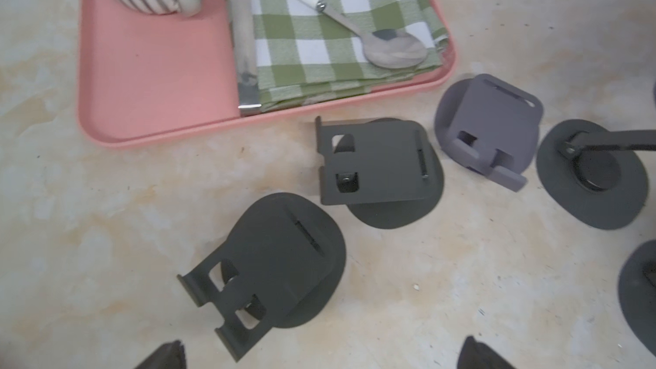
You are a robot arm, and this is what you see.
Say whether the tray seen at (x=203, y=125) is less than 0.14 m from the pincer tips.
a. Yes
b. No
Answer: b.
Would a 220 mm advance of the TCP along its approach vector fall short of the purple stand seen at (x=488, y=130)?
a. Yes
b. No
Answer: b.
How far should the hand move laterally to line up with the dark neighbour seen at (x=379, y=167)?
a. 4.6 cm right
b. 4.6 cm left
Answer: a.
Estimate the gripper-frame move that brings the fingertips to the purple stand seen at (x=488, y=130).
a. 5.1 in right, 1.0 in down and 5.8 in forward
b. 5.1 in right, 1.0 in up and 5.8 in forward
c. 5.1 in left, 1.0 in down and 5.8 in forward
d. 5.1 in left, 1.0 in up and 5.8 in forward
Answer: b.
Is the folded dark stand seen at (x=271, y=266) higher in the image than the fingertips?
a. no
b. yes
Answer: b.
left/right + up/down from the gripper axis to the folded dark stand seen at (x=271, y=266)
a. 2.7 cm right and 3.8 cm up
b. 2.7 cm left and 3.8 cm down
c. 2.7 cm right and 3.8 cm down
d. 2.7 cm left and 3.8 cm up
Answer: b.
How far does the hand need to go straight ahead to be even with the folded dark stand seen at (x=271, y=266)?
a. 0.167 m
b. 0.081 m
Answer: b.
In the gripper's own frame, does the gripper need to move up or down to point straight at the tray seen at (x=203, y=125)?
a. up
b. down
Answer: a.
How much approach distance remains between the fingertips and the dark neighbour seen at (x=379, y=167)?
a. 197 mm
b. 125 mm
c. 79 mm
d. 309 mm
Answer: b.
